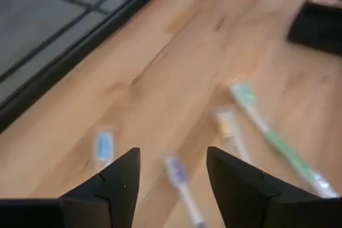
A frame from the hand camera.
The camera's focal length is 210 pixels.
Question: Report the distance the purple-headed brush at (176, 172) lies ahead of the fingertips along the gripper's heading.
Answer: about 7.7 centimeters

